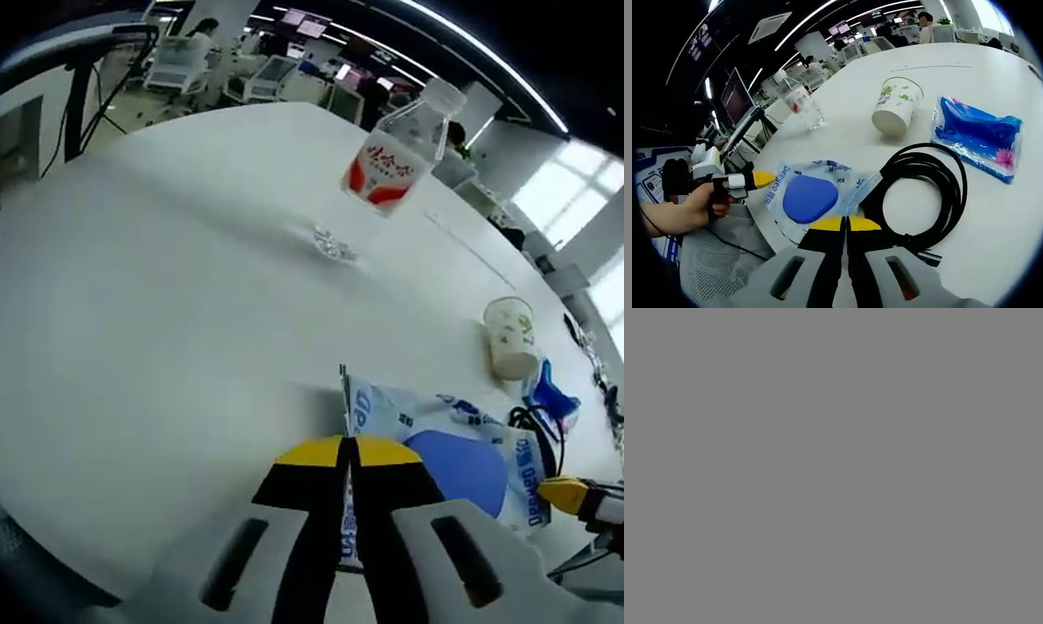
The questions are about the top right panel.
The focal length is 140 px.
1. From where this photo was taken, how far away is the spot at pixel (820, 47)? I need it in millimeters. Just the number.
4049
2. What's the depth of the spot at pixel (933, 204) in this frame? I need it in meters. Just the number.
0.108
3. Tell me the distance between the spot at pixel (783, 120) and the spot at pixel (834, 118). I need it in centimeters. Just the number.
178.4
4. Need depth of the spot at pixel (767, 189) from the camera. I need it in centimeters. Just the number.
28.5
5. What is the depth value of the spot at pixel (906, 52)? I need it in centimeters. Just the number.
50.6
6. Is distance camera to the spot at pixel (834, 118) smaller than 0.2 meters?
no
